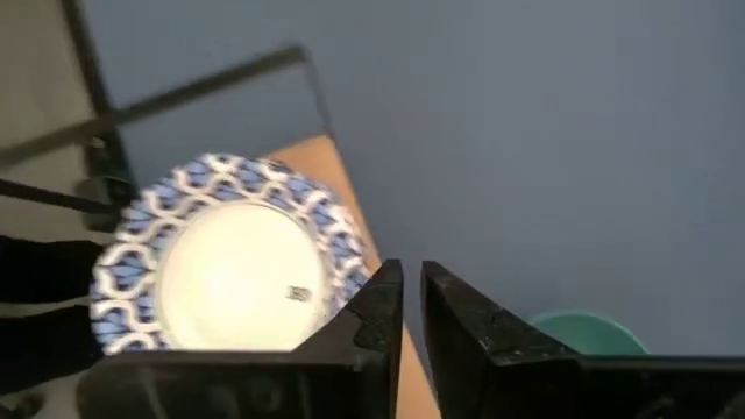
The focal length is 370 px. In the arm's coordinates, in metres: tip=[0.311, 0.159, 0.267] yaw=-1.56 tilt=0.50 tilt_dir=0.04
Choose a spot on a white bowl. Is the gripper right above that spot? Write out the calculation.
White bowl: pixel (221, 274)
Going straight down, the gripper lands at: (391, 268)
Error right in the image ≈ -0.133 m
Error up in the image ≈ -0.004 m
Image right, in the arm's axes = (cos(yaw), sin(yaw)) = (cos(-1.56), sin(-1.56)) = (0.011, -1.000)
Image up, in the arm's axes = (-sin(yaw), cos(yaw)) = (1.000, 0.011)
Move = error right × image right + error up × image up = -0.133 × (0.011, -1.000) + (-0.004) × (1.000, 0.011) = (-0.005, 0.133) m
New position = tip + move = (0.311, 0.159) + (-0.005, 0.133) = (0.306, 0.292) m
Length of the move = √((-0.005)² + 0.133²) = 0.133 m
Lined up (within 0.02 m)? 0.133 ≥ 0.02, so no
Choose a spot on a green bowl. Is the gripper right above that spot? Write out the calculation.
Green bowl: pixel (588, 329)
Going straight down, the gripper lands at: (391, 268)
Error right in the image ≈ 0.181 m
Error up in the image ≈ -0.056 m
Image right, in the arm's axes = (cos(yaw), sin(yaw)) = (cos(-1.56), sin(-1.56)) = (0.011, -1.000)
Image up, in the arm's axes = (-sin(yaw), cos(yaw)) = (1.000, 0.011)
Move = error right × image right + error up × image up = 0.181 × (0.011, -1.000) + (-0.056) × (1.000, 0.011) = (-0.054, -0.182) m
New position = tip + move = (0.311, 0.159) + (-0.054, -0.182) = (0.257, -0.023) m
Length of the move = √((-0.054)² + (-0.182)²) = 0.190 m
Lined up (within 0.02 m)? 0.190 ≥ 0.02, so no
